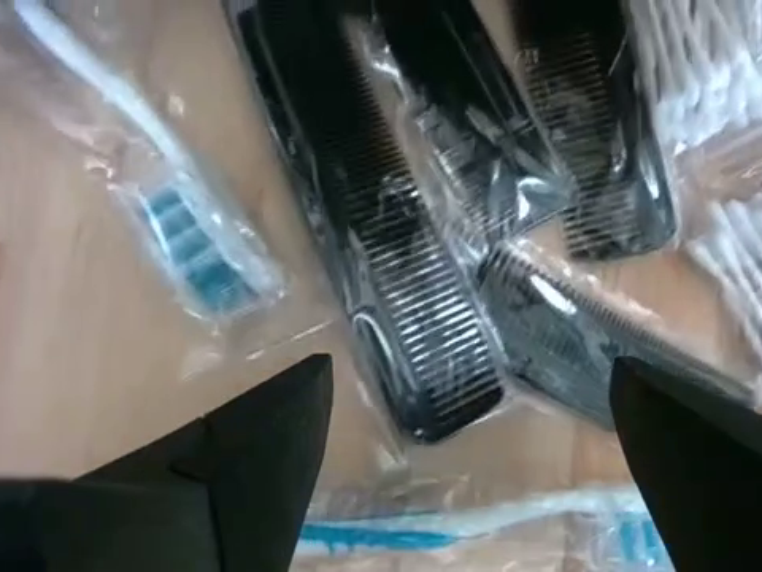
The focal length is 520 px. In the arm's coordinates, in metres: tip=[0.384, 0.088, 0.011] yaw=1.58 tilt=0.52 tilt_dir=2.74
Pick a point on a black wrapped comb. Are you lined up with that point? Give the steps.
Black wrapped comb: pixel (394, 270)
Going straight down, the gripper lands at: (447, 371)
Offset right in the image: about -0.014 m
Offset up in the image: about 0.024 m
Image right, in the arm's axes = (cos(yaw), sin(yaw)) = (cos(1.58), sin(1.58)) = (-0.009, 1.000)
Image up, in the arm's axes = (-sin(yaw), cos(yaw)) = (-1.000, -0.009)
Move = offset right * image right + offset up * image up = -0.014 * (-0.009, 1.000) + 0.024 * (-1.000, -0.009) = (-0.024, -0.014) m
Target = tip + move = (0.384, 0.088) + (-0.024, -0.014) = (0.360, 0.074) m
Distance to move = sqrt((-0.024)^2 + (-0.014)^2) = 0.028 m
Lined up (within 0.02 m)? 0.028 >= 0.02, so no
